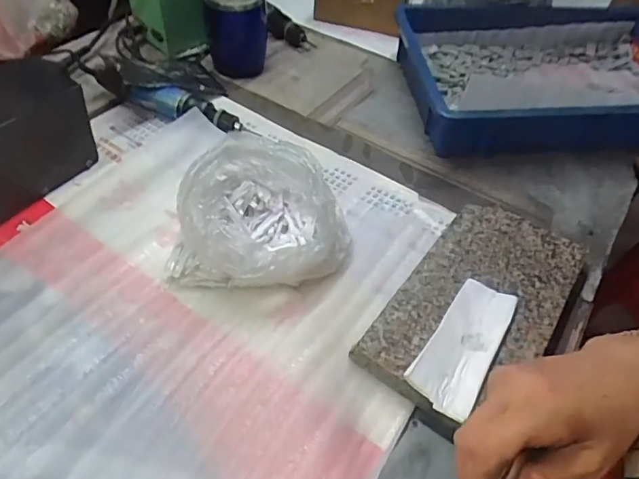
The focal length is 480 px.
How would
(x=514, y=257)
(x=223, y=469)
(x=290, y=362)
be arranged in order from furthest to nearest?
(x=514, y=257), (x=290, y=362), (x=223, y=469)

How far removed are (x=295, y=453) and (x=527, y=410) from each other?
0.172m

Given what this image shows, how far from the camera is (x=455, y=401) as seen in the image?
1.221 feet

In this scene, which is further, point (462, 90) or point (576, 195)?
point (462, 90)

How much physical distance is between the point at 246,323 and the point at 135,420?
120 mm

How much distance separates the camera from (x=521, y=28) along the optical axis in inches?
29.46

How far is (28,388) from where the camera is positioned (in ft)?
1.260

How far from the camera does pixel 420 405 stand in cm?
39.3

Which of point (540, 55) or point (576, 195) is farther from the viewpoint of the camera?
point (540, 55)

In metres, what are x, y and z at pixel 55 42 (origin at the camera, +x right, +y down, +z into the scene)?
(-0.426, -0.318, 0.767)

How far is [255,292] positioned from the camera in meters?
0.466

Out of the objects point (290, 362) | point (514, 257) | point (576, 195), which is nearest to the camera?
point (290, 362)

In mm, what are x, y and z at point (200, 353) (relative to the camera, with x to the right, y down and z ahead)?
(-103, 99, 412)

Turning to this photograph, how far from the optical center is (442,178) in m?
0.585

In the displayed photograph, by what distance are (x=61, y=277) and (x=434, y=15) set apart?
0.649 m

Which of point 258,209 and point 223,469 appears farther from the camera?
point 258,209

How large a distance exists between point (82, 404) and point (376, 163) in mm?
412

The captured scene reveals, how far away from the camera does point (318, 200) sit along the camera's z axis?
460 mm

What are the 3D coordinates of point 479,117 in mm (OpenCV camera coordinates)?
(188, -145, 561)

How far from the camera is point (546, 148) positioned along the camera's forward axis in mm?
605

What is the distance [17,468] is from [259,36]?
0.632 meters

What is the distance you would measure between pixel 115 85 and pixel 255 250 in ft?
1.214

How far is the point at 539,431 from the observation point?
9.80 inches
